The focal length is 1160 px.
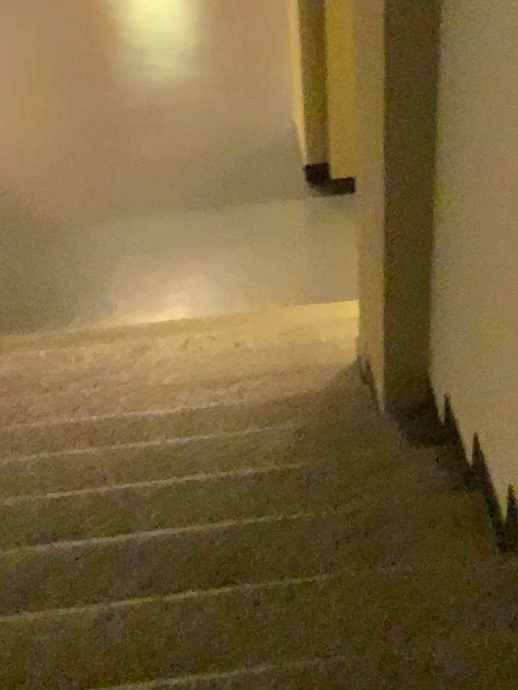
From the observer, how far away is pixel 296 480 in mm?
3004

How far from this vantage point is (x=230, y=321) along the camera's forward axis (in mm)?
4864

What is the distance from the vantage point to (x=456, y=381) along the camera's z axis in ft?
9.16

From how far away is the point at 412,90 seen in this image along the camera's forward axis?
2670 millimetres

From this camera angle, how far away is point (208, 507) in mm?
2907

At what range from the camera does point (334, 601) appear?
232 cm

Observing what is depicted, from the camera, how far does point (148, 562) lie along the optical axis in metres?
2.62

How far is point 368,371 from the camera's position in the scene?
3.42 meters

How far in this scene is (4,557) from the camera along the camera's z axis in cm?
273
